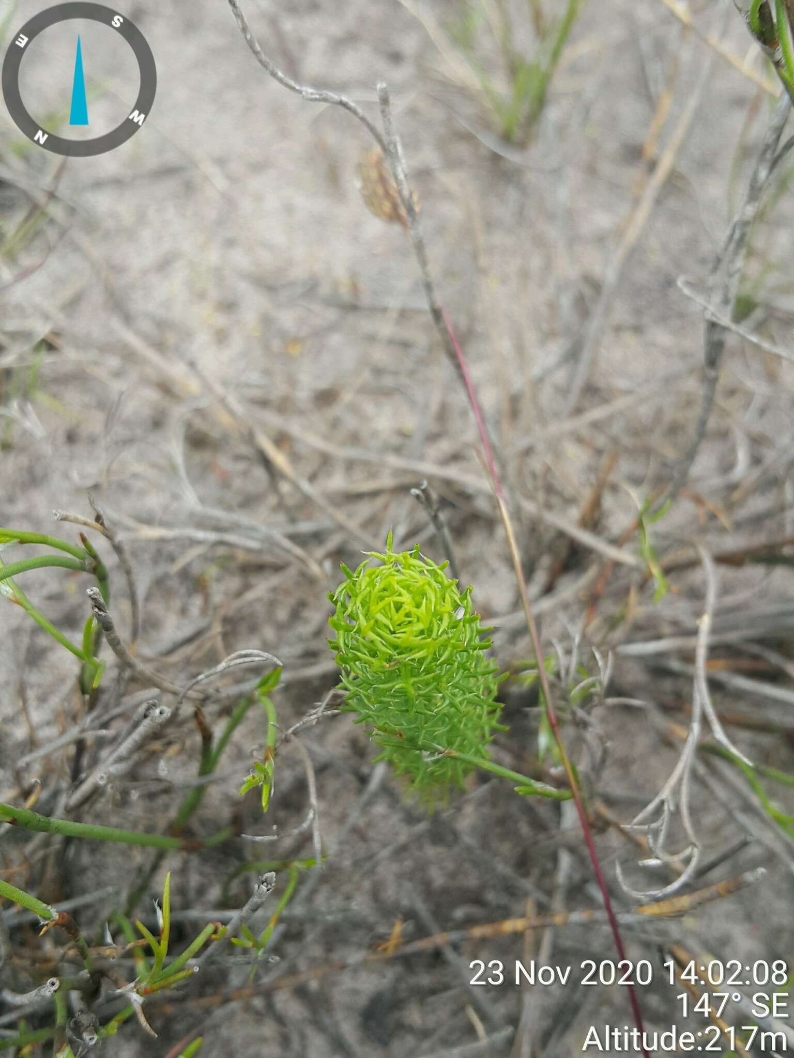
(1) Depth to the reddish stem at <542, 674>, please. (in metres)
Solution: ~0.229 metres
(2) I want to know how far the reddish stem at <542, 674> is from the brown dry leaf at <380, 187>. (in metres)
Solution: ~0.112 metres
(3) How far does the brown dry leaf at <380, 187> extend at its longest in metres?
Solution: ~0.019 metres
